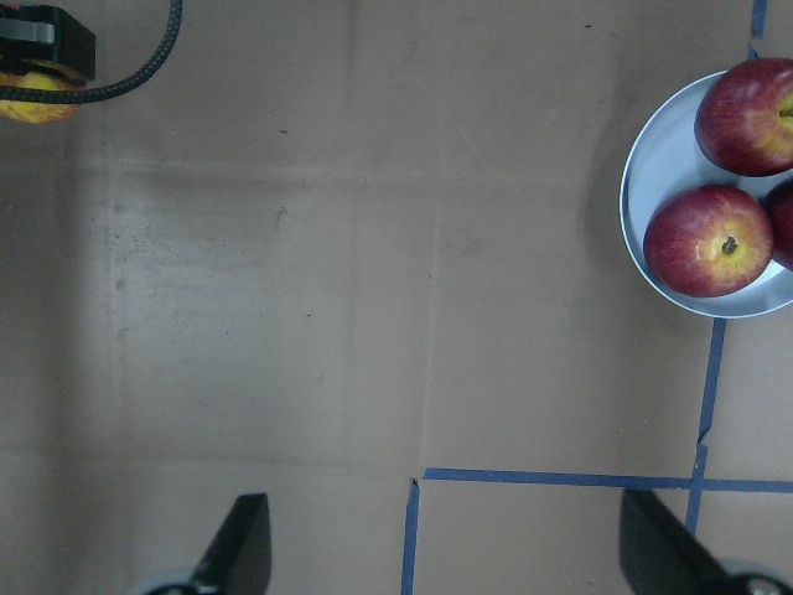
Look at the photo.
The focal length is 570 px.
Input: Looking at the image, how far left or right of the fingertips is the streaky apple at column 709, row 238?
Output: right 19.4 centimeters
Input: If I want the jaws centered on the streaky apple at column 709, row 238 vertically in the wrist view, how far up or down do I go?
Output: up 7.7 centimeters
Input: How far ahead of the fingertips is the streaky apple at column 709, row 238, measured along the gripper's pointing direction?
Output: 22.9 centimeters
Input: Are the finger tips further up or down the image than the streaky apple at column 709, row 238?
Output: down
